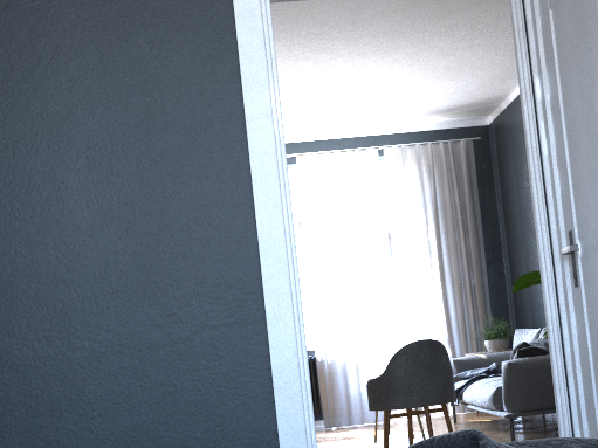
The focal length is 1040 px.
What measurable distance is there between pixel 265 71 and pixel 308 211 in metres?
7.56

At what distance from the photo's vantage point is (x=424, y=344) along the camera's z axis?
693cm

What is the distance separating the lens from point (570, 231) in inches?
149

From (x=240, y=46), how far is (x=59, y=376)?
41.4 inches

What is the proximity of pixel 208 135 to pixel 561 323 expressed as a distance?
1.65 metres

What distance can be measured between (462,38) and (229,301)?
5279 millimetres

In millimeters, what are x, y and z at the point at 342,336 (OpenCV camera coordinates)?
(436, 1131, 10391)

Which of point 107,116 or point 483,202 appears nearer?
point 107,116

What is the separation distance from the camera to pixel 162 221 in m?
2.95

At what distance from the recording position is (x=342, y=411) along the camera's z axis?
1030 cm

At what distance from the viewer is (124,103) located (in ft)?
9.81

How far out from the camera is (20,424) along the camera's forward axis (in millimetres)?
2874

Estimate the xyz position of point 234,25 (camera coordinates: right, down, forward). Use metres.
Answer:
(-0.18, -0.57, 3.03)

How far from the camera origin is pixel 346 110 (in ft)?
32.2

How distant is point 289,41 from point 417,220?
3.54 meters

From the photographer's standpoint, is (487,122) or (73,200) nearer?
(73,200)

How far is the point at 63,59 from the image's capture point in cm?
300

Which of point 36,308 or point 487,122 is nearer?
point 36,308

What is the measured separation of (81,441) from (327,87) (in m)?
6.29

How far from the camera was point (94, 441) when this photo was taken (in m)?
2.87

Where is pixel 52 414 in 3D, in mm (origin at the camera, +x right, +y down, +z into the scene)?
(-680, 527, 2880)
